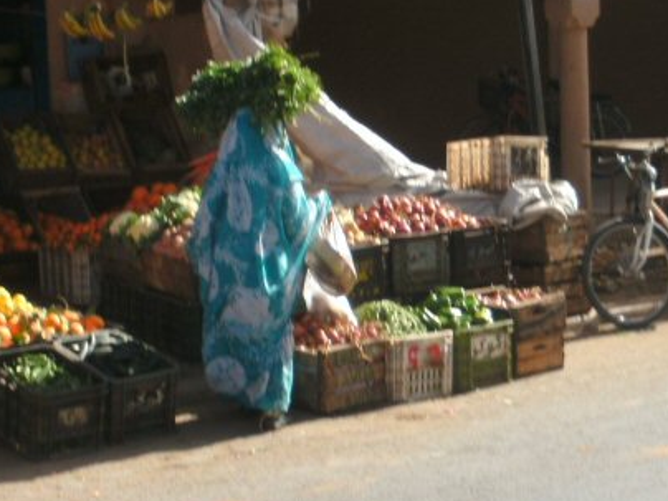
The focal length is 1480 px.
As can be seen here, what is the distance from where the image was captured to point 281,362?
7.56 metres

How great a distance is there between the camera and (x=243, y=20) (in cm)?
1005

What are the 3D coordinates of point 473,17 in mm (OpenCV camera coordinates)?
(1668, -2784, 17697)

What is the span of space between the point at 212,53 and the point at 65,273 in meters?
1.86

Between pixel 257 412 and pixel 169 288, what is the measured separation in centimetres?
132

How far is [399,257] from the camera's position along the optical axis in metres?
9.11

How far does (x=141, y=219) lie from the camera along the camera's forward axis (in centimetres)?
917

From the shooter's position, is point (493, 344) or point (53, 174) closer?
point (493, 344)

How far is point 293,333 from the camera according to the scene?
7.88m

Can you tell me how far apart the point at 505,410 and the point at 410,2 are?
998 cm

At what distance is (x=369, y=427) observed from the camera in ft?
25.1

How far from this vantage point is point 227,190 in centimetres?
747

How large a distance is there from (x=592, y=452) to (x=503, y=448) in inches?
16.6

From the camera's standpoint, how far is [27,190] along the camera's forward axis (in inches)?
435

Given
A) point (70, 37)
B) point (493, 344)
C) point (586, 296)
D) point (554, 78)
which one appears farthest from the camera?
point (554, 78)

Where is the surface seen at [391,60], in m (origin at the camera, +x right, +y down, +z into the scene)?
(0.66, -2.20, 17.16)

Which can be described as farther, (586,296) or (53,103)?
(53,103)

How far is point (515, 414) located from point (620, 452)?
3.28ft

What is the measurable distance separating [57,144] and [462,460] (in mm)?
5563

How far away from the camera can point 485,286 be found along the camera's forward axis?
9.58m

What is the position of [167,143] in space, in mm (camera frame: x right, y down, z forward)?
(-1330, -860, 11804)

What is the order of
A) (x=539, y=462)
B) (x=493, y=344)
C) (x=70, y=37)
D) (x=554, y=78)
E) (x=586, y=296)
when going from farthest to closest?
(x=554, y=78) → (x=70, y=37) → (x=586, y=296) → (x=493, y=344) → (x=539, y=462)
